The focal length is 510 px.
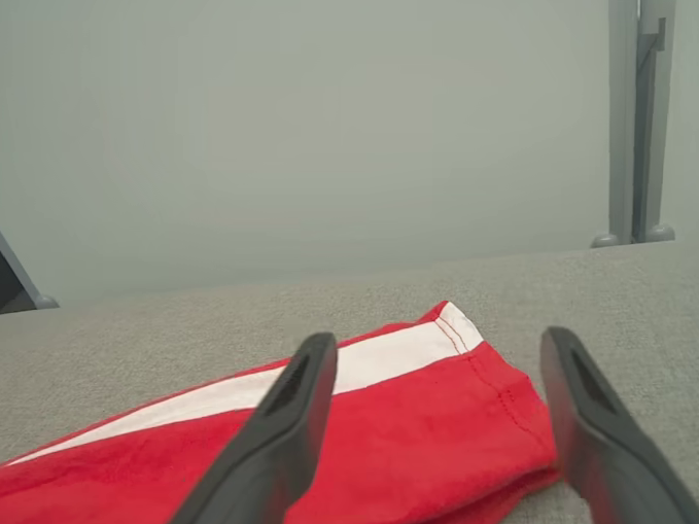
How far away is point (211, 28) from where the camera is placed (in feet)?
2.215

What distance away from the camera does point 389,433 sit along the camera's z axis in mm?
239

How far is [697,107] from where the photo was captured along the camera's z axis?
0.569 metres

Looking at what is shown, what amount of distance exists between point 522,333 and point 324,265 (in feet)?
1.687

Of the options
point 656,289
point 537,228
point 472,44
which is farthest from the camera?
point 537,228

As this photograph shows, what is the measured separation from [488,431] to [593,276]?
0.188 m

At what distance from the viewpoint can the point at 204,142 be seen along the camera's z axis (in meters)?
0.750

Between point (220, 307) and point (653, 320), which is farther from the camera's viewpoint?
point (220, 307)

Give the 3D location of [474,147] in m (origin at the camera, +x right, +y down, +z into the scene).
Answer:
(0.162, -0.148, 0.656)

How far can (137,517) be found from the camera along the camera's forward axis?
0.220m

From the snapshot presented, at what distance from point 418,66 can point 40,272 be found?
72.6 centimetres

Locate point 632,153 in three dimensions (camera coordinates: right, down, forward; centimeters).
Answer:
(36.1, -14.0, 61.4)

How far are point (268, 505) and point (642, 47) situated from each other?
0.669 m

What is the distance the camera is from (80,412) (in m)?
0.343

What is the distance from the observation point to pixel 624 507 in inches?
2.42

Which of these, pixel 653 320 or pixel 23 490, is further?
pixel 653 320

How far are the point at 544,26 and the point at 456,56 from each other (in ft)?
0.345

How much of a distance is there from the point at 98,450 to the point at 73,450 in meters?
0.011

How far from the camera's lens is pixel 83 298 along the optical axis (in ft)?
3.090

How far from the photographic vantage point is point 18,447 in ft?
1.071

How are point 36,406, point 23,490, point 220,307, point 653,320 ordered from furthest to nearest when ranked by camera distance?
1. point 220,307
2. point 36,406
3. point 653,320
4. point 23,490

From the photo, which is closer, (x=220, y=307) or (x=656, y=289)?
(x=656, y=289)

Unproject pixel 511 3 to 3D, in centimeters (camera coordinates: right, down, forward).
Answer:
(18.3, -29.3, 57.5)
